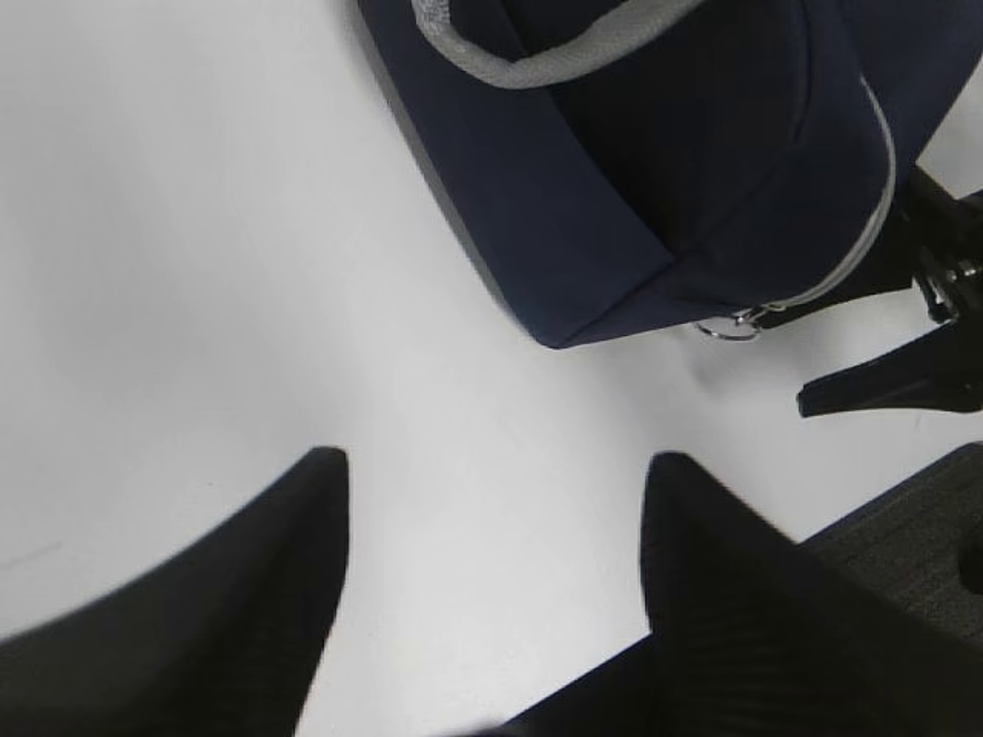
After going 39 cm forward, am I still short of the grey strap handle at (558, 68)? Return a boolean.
false
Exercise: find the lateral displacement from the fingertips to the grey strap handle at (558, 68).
right by 1.9 cm
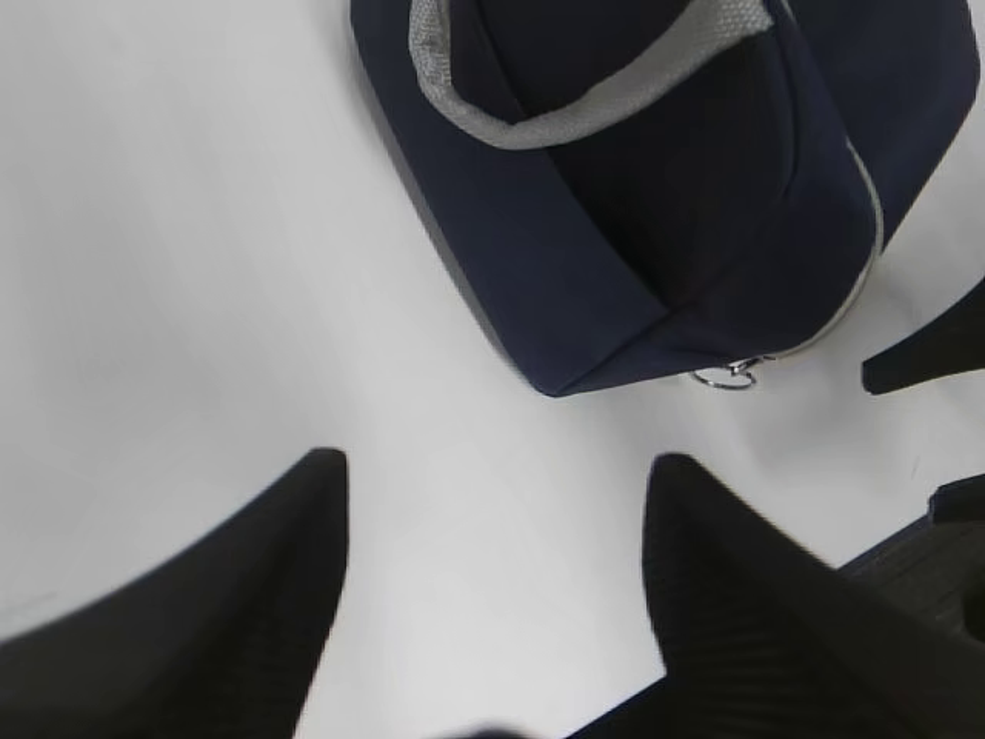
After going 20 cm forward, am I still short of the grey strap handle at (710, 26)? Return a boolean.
false
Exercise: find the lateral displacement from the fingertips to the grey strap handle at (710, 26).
right by 5.7 cm
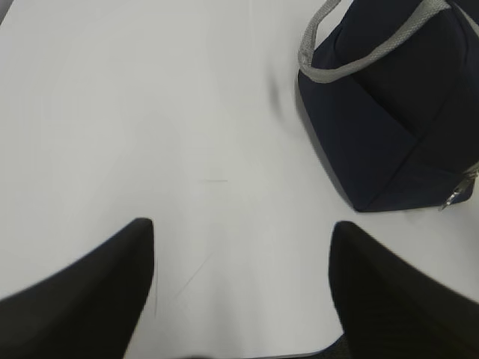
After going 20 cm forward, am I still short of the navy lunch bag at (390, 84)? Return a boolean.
true
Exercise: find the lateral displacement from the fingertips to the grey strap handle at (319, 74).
right by 7.7 cm
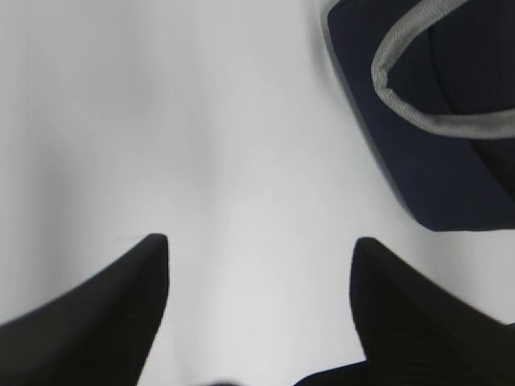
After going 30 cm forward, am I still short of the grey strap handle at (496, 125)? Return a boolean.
false
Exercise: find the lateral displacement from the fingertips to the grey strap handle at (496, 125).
right by 14.9 cm
